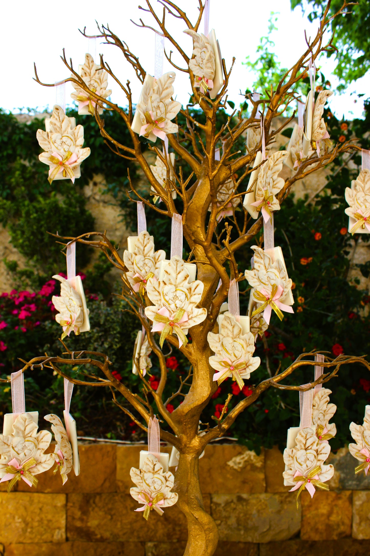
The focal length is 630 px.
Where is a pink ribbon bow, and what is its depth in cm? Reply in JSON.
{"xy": [162, 325], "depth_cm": 64.4}
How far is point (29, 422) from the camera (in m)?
0.71
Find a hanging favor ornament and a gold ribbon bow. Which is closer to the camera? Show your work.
Hanging favor ornament: pixel (176, 293), depth ≈ 64.3 cm
Gold ribbon bow: pixel (310, 480), depth ≈ 75.3 cm
Depths: 64.3 < 75.3
Answer: hanging favor ornament
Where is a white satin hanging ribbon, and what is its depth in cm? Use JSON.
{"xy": [67, 402], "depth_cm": 76.5}
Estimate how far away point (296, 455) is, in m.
0.74
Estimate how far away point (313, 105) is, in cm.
74.7
